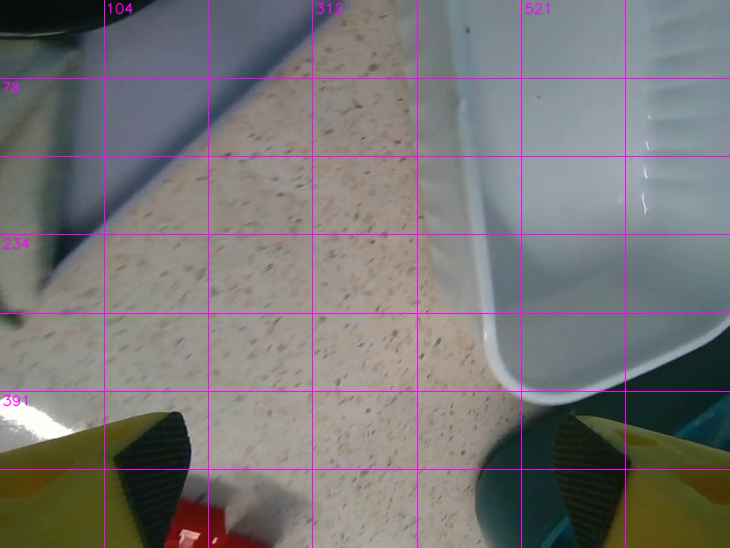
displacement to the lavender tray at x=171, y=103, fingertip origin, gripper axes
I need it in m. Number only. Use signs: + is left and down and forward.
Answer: [+0.075, -0.055, +0.106]
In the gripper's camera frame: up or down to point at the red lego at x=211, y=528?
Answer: down
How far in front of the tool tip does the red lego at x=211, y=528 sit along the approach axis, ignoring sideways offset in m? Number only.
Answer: 0.061
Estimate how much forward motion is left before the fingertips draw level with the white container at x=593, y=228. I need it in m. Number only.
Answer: 0.168
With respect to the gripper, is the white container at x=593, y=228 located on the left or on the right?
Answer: right
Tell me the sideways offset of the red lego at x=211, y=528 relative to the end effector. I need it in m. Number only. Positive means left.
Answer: +0.075
